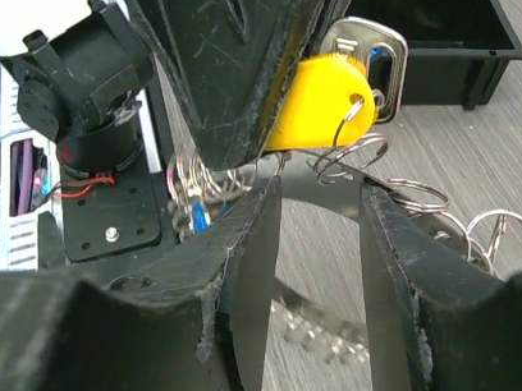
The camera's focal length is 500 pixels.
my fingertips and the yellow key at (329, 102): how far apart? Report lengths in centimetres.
4.1
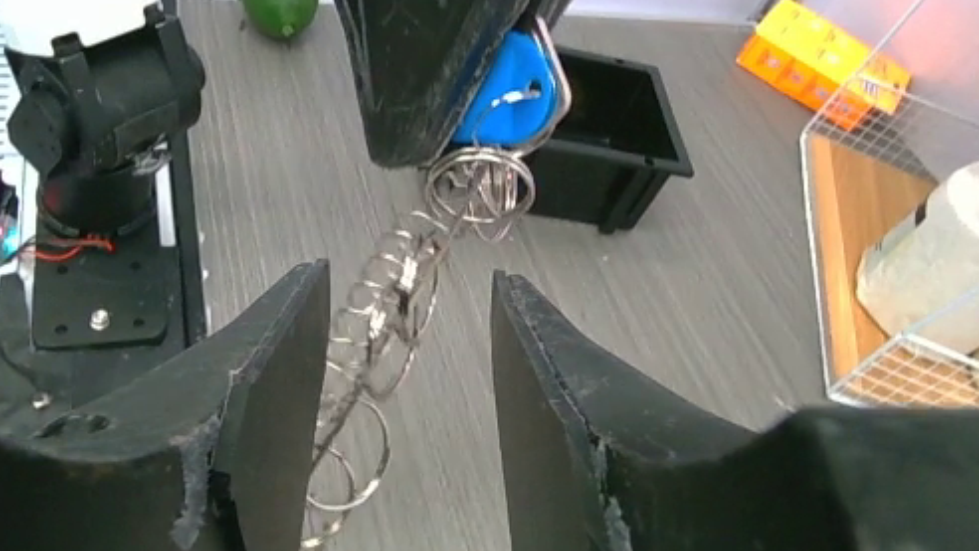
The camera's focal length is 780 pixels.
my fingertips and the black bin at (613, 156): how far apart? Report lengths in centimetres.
40.3
